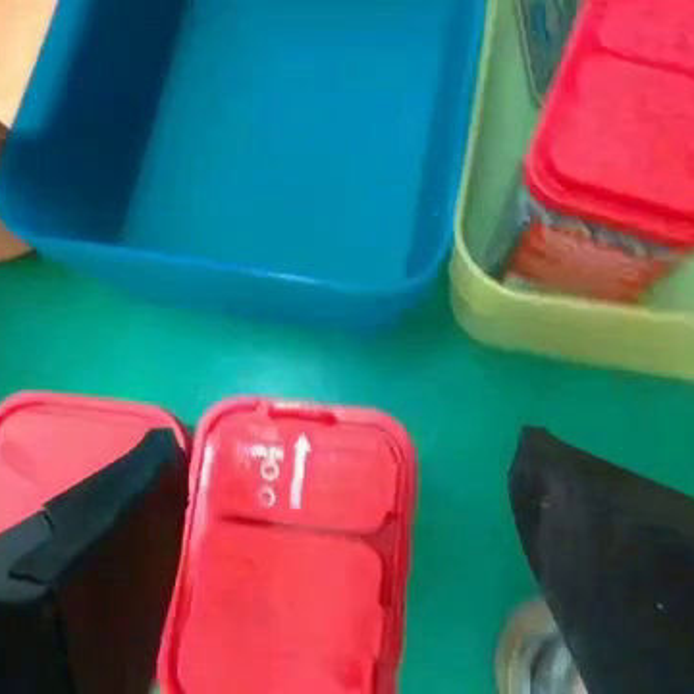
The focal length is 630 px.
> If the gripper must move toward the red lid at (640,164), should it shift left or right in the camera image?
right
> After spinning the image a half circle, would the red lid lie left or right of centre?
left
